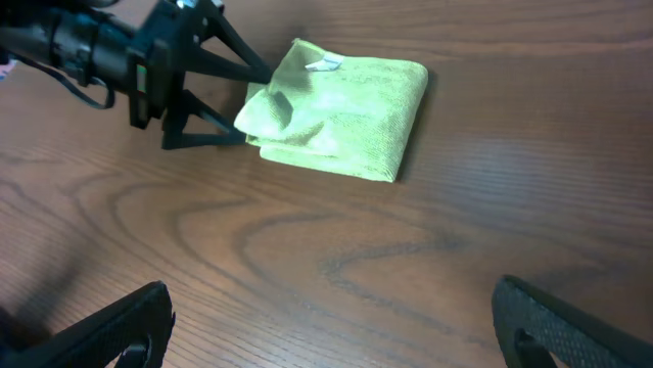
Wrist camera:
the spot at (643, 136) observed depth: 0.233 m.
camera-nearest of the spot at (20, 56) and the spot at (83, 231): The spot at (20, 56).
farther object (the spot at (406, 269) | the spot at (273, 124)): The spot at (273, 124).
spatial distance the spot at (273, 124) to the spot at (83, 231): 0.292 m.
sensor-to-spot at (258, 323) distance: 0.269 m.
